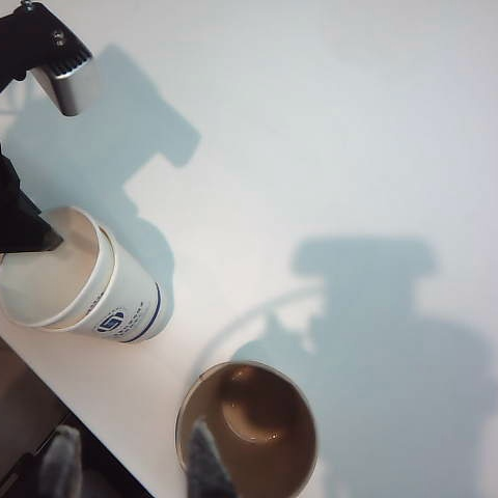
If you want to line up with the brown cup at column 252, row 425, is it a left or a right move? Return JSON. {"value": "right"}
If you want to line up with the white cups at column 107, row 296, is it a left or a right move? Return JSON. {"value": "left"}
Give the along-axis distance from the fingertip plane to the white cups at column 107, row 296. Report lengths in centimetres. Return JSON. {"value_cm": 14.7}
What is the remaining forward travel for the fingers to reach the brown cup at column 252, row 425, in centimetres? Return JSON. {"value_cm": 15.4}
